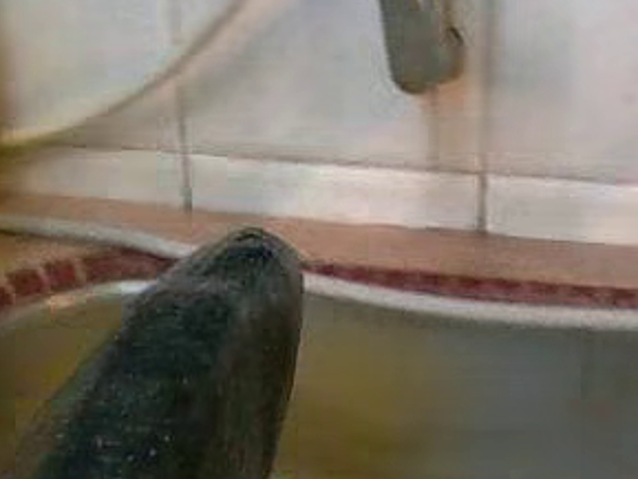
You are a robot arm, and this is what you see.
Question: How much is the distance from the surface at (537, 58) to the surface at (208, 385)? Roughly is fine. Tell me briefly.
Answer: Roughly 18 inches.

Question: Please tell me the depth of the surface at (109, 376) as seen from the camera. Roughly is fine. Answer in a sentence.
Answer: I'd say 3 inches.

Question: Would you say the surface at (144, 102) or the surface at (208, 385) is farther from the camera? Tell me briefly.
Answer: Looks like the surface at (144, 102).

Question: Pick the nearer of the surface at (164, 411) and the surface at (537, 58). Answer in a sentence.
Answer: The surface at (164, 411) is the nearer one.

Question: Distance of the surface at (360, 301) from camera < 12 inches?
Answer: no

Question: How far away from the viewer does the surface at (493, 118) sit? Roughly is fine. Tell me briefly.
Answer: Close to 20 inches.

